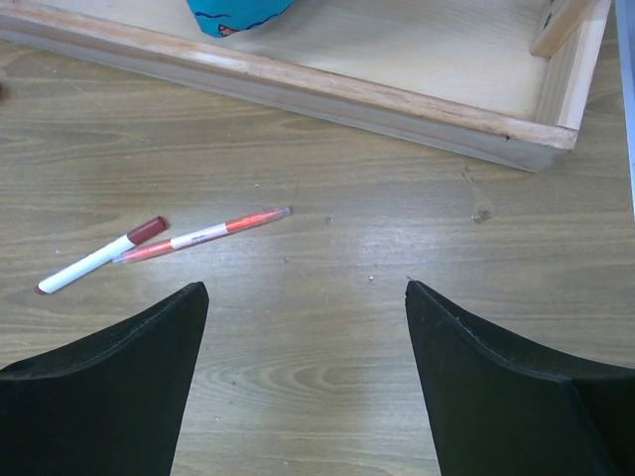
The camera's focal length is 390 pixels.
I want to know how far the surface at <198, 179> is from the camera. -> roughly 33.7 centimetres
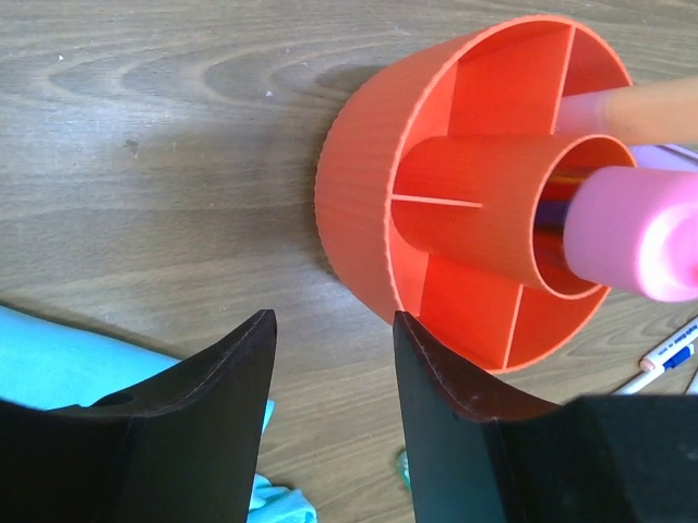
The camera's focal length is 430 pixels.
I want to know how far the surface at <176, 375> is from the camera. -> roughly 8.8 centimetres
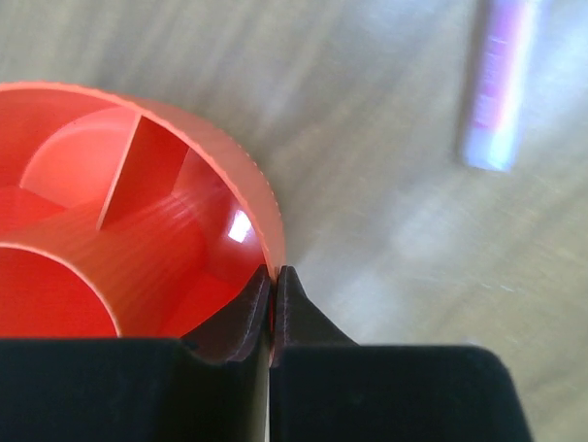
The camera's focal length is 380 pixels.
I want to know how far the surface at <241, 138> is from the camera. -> roughly 20.6 centimetres
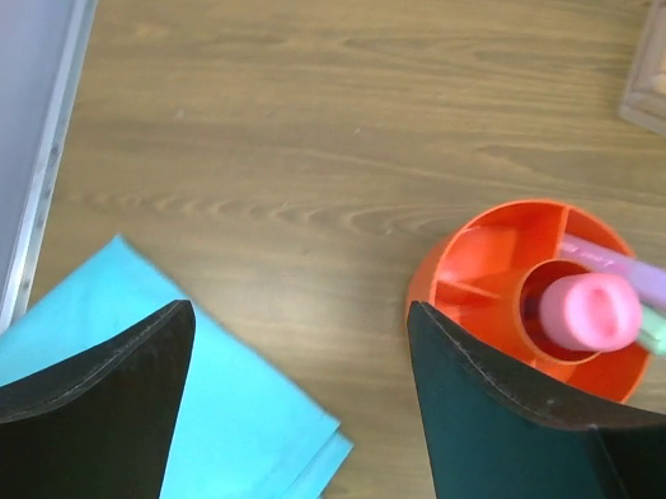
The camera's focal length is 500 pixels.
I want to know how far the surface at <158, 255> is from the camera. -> roughly 40.8 centimetres
